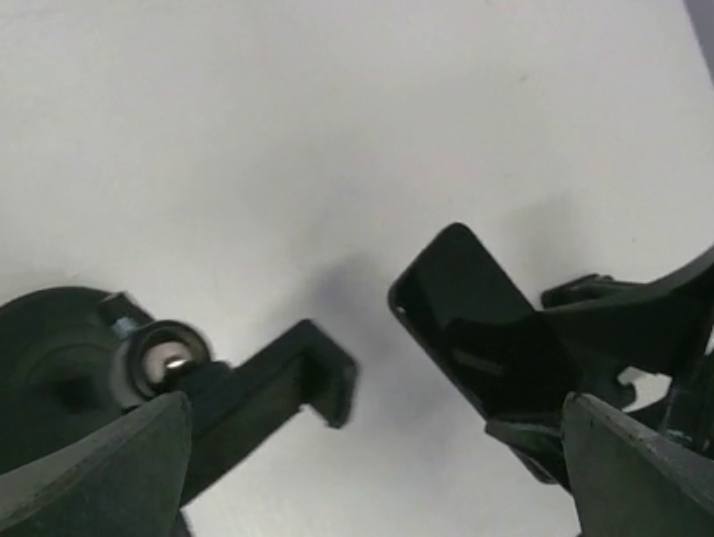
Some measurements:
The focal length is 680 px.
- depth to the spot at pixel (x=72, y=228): 360 mm
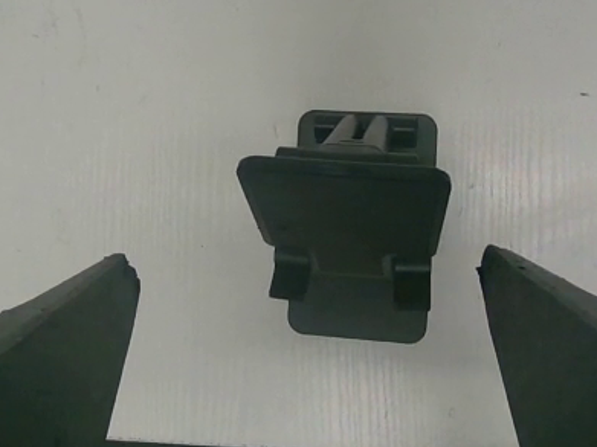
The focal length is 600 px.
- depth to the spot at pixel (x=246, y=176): 190 mm
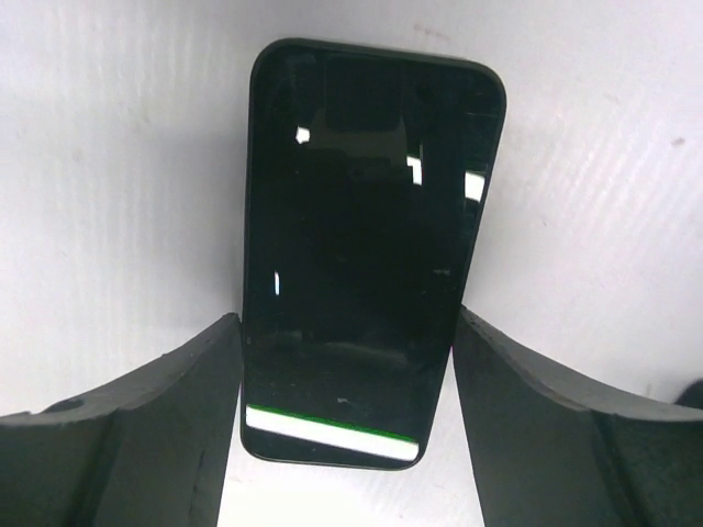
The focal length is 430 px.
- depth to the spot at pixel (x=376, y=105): 119 mm
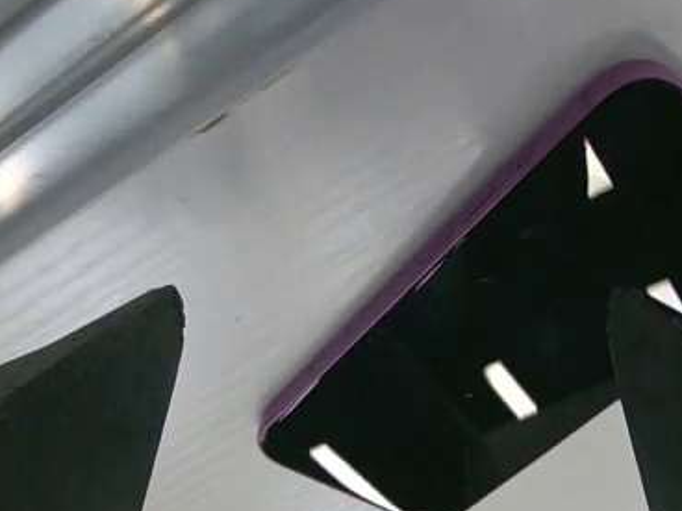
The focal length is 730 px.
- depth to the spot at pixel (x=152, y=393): 138 mm
